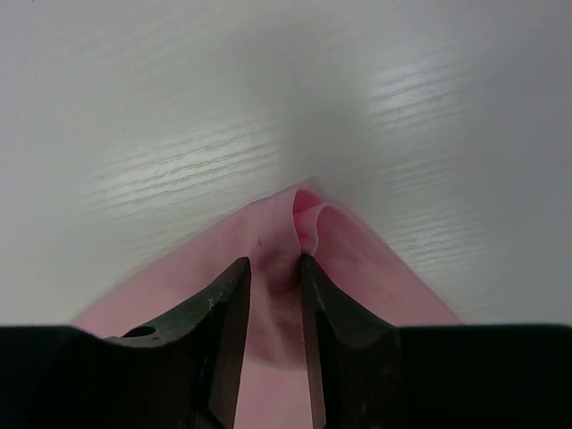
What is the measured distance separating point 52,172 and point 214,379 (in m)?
0.138

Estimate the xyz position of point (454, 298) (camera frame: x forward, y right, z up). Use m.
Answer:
(0.160, 0.076, -0.037)

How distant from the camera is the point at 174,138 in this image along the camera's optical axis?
0.150m

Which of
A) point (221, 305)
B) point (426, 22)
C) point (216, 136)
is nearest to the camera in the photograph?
point (221, 305)

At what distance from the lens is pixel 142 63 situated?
0.142 metres

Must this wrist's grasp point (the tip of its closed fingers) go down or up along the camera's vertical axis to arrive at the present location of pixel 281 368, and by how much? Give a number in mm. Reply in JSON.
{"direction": "down", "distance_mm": 55}

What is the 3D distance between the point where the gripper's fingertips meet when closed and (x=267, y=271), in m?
0.006

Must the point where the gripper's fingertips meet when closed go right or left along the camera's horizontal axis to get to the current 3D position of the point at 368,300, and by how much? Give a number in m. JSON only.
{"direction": "right", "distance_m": 0.041}

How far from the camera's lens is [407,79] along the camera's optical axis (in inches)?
5.29

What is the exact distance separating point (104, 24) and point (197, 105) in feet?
0.157

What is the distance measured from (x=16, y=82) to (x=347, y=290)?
168 millimetres

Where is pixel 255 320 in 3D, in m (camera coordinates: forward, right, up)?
(0.162, -0.015, -0.047)

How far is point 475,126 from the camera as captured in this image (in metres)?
0.137

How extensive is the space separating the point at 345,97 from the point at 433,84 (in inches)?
1.31

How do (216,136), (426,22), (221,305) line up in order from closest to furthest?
(221,305) → (426,22) → (216,136)

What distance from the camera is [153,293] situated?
0.173 meters

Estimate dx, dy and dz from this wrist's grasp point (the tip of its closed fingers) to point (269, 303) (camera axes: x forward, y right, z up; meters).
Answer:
(0.008, -0.003, -0.019)

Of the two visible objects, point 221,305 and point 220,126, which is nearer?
point 221,305

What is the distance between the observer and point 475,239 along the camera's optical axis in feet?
0.494

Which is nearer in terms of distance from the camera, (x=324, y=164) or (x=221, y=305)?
(x=221, y=305)

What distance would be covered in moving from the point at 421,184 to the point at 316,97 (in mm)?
56

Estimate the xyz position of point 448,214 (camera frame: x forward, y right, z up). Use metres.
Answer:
(0.148, 0.068, 0.001)

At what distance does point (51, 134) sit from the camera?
6.13 inches

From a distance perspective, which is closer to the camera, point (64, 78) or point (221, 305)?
point (221, 305)

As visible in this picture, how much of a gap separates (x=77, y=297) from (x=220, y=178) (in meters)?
0.103

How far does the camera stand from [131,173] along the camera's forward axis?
0.157 meters

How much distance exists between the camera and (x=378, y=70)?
13.4 centimetres
